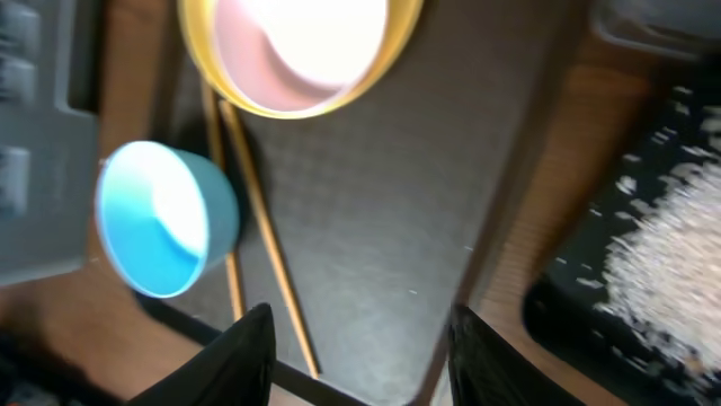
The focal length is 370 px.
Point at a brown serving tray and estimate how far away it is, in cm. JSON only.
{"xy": [428, 193], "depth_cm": 26.0}
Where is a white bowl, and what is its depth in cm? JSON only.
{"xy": [304, 41], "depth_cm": 27.0}
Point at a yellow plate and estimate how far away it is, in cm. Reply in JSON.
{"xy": [203, 56], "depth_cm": 28.3}
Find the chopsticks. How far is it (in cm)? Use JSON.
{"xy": [265, 230], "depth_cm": 30.1}
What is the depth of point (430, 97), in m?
0.252
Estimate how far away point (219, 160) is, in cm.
30.6
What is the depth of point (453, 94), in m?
0.247
